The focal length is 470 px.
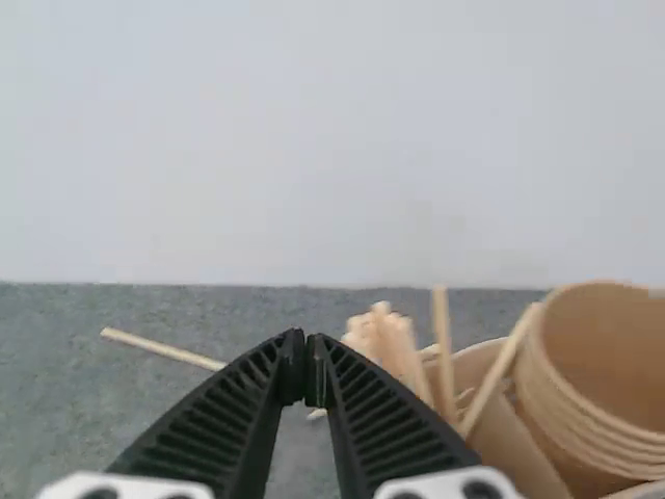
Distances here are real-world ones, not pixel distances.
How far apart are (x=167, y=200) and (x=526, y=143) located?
32.6cm

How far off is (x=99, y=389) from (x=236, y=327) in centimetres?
11.4

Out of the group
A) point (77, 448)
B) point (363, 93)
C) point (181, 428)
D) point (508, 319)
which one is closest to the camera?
point (181, 428)

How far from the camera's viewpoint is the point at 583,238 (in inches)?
18.37

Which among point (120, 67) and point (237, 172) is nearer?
point (120, 67)

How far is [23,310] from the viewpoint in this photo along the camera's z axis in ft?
1.383

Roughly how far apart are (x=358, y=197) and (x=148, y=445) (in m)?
0.371

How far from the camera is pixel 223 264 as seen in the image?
48.4cm

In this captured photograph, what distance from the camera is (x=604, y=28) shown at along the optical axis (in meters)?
0.345

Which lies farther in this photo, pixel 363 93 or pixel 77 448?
pixel 363 93

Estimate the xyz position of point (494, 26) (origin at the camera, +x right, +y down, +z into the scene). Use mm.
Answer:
(112, -164, 346)

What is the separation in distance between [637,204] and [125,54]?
0.461 m

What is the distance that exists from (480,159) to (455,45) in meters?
0.103

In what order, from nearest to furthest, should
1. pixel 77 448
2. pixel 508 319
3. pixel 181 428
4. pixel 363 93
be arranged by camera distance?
pixel 181 428 < pixel 77 448 < pixel 363 93 < pixel 508 319

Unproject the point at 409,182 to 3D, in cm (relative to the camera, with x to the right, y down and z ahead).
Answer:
(6.2, -6.2, 42.9)

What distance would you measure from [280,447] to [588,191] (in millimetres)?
348

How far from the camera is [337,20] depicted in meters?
0.344

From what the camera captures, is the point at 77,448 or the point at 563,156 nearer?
the point at 77,448

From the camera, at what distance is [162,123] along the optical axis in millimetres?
392

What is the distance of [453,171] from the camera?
16.61 inches

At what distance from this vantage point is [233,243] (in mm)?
471

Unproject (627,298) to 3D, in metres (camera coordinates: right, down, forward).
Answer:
(0.136, 0.023, 0.226)

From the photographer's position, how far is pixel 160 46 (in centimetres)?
35.5
